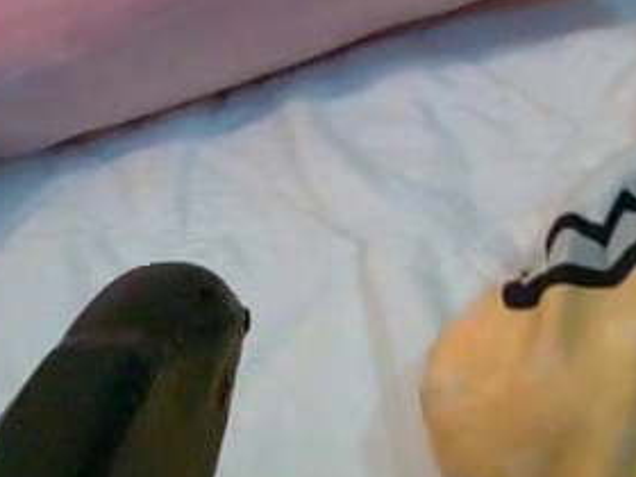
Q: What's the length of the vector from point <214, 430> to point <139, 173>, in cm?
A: Around 26.7 cm, point to point.
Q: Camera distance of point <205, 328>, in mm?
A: 95 mm or so.
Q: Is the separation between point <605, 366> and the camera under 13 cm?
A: No.
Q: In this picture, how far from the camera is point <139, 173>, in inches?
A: Estimated at 14.1 in.
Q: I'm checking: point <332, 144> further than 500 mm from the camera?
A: No.
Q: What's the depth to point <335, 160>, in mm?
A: Looks like 346 mm.
